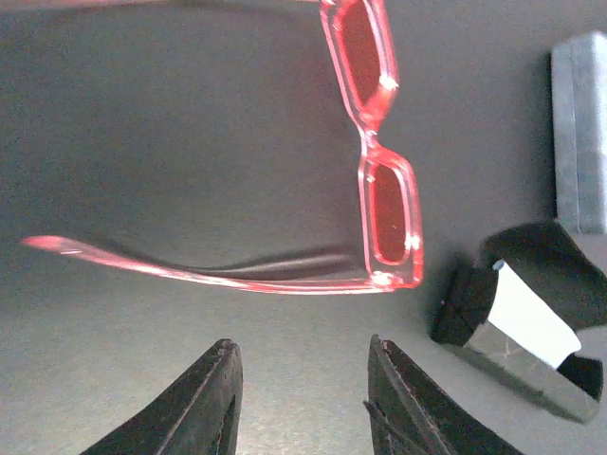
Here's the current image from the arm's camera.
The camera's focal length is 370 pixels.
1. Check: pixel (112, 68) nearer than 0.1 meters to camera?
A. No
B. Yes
A. No
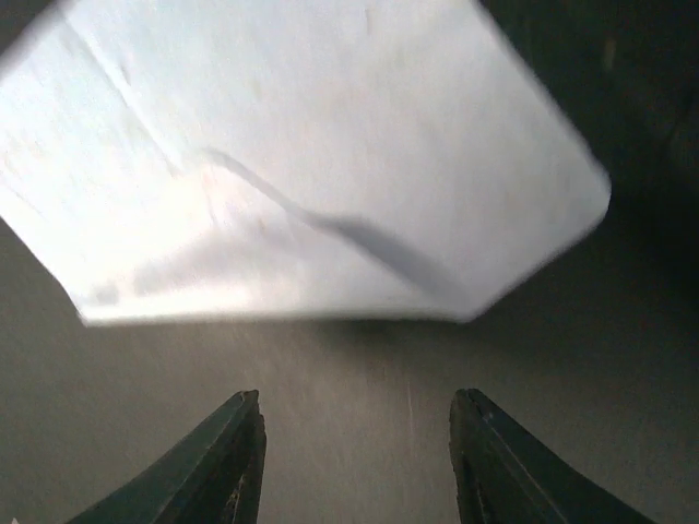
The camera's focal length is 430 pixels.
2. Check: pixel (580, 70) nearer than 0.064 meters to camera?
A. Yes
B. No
B. No
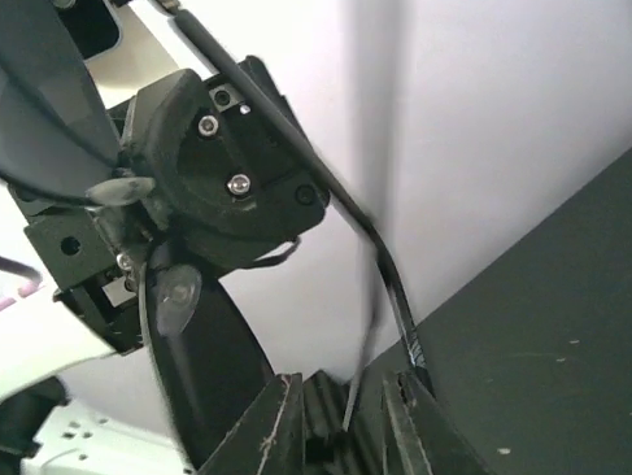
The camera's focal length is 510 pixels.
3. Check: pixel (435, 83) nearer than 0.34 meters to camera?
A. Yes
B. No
B. No
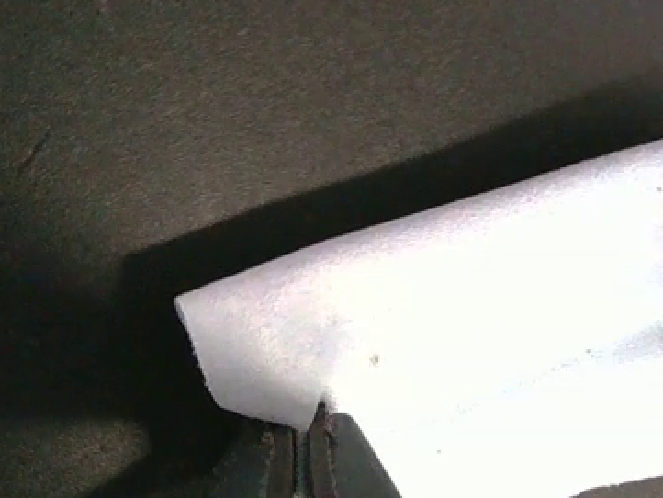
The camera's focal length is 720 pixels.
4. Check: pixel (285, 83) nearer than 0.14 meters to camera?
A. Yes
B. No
A. Yes
